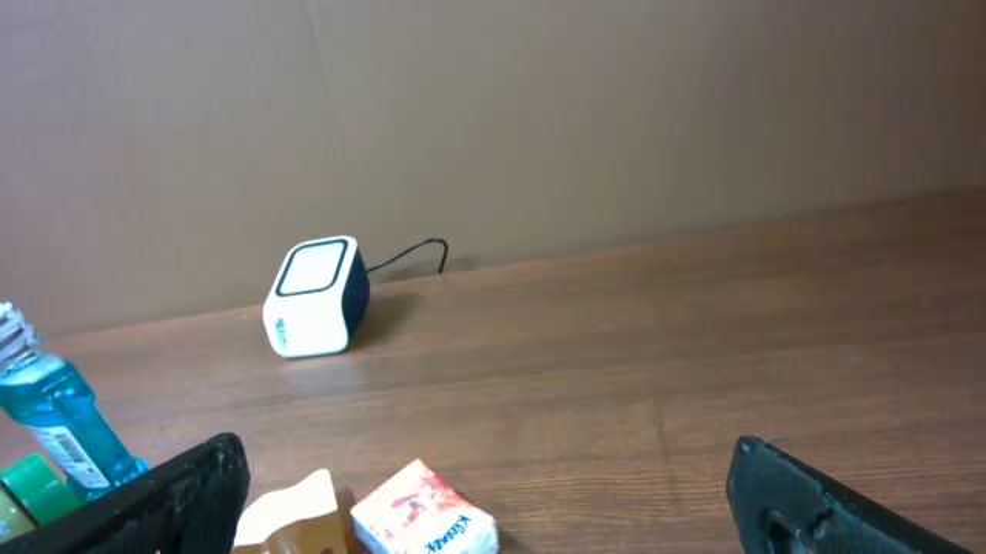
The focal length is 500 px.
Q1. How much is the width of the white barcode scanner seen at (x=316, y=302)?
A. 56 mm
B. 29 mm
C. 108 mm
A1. C

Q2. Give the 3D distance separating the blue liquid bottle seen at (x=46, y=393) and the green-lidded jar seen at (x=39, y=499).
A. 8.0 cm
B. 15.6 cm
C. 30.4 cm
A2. A

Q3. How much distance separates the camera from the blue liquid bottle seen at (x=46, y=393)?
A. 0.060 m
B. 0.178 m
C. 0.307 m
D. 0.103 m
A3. C

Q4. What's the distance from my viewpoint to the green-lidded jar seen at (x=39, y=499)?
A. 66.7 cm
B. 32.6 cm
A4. B

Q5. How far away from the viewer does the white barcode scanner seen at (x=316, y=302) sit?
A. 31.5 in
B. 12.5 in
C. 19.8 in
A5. C

